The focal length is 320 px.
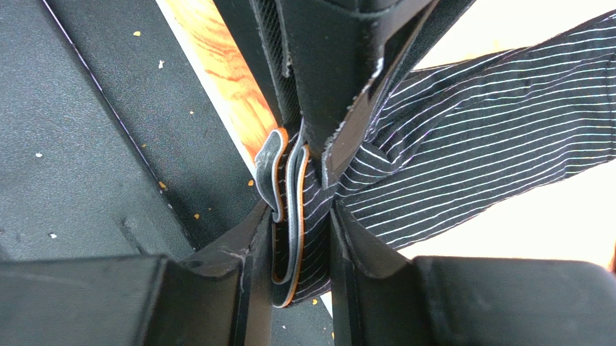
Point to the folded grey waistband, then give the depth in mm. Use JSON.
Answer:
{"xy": [290, 210], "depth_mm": 111}

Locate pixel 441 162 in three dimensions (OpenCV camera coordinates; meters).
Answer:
(0.076, -0.006, 0.181)

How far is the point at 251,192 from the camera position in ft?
0.532

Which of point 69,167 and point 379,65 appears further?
point 69,167

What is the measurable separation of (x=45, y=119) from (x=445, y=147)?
18.5 centimetres

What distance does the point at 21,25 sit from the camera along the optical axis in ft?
0.359

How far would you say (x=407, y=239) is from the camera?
0.579ft

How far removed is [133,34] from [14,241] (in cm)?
9.2

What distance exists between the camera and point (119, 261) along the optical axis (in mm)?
35

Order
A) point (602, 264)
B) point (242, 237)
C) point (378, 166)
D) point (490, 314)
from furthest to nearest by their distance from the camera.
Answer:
1. point (602, 264)
2. point (378, 166)
3. point (242, 237)
4. point (490, 314)

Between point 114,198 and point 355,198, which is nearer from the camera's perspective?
point 114,198

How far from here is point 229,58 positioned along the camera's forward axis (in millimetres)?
139

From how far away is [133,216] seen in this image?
0.125m

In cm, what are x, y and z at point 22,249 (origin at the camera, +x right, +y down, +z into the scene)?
(-10.0, 2.7, 11.0)

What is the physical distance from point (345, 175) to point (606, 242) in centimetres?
24.8

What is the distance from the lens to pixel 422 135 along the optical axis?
0.177 meters

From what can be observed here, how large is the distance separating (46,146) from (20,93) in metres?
0.019

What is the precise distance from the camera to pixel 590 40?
20.9 cm
